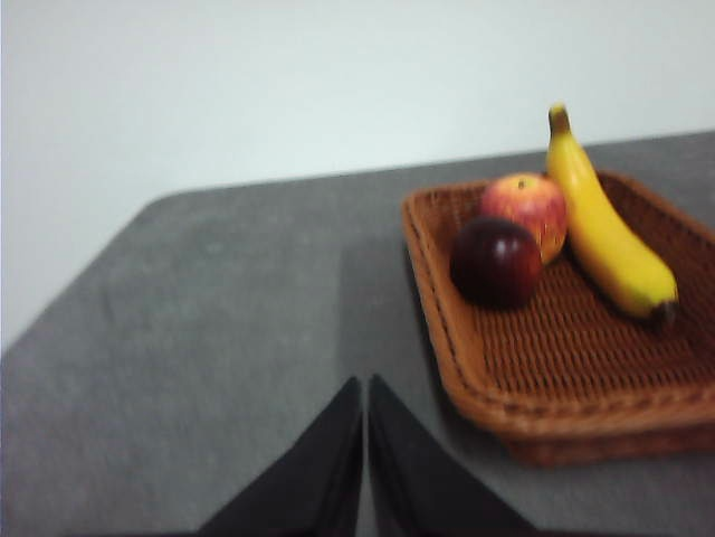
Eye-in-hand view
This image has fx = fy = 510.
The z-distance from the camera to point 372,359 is 350mm.
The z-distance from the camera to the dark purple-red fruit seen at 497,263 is 340mm.
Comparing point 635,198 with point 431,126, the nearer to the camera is point 635,198.
